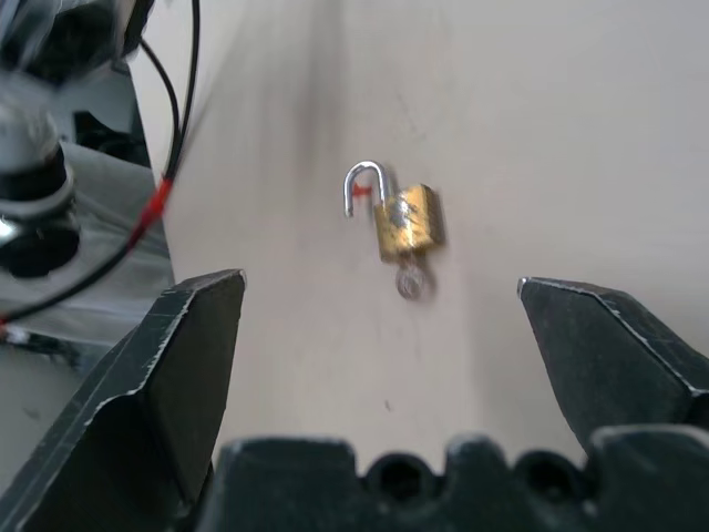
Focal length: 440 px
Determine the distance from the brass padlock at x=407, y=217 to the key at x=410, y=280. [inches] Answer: 1
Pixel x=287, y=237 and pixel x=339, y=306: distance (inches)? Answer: 2
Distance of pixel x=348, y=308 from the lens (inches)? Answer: 7
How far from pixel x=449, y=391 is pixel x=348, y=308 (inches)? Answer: 2
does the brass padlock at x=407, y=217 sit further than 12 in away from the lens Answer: No
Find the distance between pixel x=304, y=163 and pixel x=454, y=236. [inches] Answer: 4
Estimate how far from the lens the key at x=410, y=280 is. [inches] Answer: 6
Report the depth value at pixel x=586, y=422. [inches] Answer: 3
